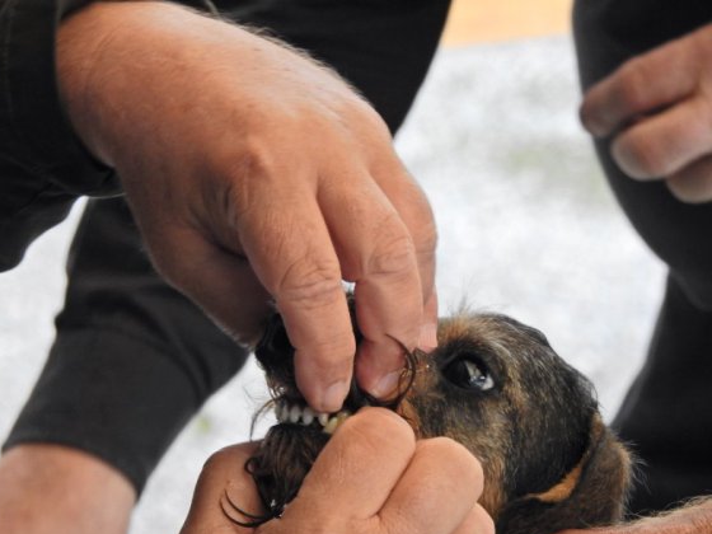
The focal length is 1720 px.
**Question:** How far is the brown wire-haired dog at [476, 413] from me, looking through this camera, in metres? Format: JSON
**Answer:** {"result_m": 0.703}

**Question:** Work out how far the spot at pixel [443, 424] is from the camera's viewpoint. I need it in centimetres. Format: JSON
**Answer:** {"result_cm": 69.1}

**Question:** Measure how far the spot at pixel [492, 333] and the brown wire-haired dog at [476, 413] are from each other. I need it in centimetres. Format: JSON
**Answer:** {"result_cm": 3.8}

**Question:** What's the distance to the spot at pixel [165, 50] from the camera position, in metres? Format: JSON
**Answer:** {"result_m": 0.658}

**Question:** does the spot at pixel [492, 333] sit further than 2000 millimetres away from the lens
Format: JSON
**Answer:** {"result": false}

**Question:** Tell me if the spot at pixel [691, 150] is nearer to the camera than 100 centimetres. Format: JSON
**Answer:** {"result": true}

